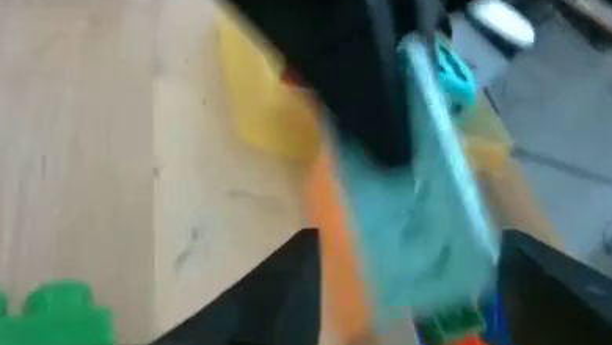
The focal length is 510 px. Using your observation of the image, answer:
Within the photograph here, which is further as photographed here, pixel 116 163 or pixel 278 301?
pixel 116 163

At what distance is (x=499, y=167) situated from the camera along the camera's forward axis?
444 mm

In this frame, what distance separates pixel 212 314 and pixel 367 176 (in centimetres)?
7.0

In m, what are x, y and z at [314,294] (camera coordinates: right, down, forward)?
(0.002, 0.022, 0.092)

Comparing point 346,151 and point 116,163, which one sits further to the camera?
point 116,163

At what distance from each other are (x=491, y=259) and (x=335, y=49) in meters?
0.065

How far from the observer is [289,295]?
7.6cm

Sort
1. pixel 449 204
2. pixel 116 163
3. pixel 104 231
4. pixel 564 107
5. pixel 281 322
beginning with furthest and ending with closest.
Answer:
pixel 564 107 > pixel 116 163 > pixel 104 231 > pixel 449 204 > pixel 281 322

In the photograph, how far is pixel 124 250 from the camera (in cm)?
28.2

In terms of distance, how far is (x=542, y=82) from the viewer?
140.49 inches

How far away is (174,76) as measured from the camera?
0.394 metres

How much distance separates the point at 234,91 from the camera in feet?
1.344

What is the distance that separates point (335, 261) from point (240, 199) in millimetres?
74

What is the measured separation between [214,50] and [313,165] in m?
0.133

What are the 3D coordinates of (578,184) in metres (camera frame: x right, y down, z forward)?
(1.534, 0.068, 2.711)

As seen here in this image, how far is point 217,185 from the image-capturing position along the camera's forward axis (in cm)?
34.2

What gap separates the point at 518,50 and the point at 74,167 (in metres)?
2.006

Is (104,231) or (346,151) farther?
(104,231)

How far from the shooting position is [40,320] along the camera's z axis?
0.211 meters

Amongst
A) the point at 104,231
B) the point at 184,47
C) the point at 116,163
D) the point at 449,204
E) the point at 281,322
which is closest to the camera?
the point at 281,322

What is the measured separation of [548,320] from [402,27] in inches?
3.80

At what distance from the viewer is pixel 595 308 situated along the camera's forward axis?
0.218 ft

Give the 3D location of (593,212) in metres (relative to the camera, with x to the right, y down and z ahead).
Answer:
(1.544, 0.217, 2.569)
